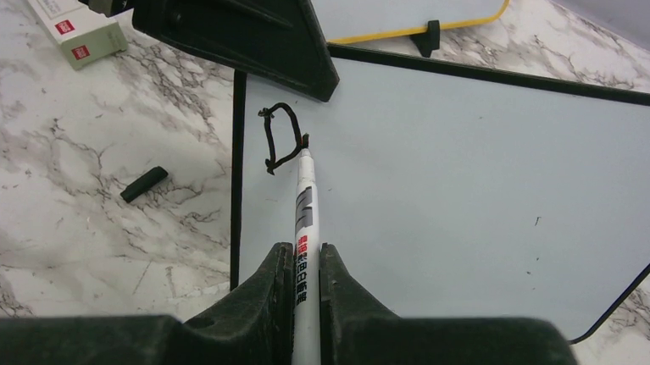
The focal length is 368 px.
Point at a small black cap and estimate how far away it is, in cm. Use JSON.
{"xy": [143, 183], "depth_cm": 31.3}
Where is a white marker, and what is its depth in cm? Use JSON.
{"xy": [303, 211], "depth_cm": 15.4}
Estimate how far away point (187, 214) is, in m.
0.320
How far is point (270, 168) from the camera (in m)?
0.202
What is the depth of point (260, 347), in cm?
6.4
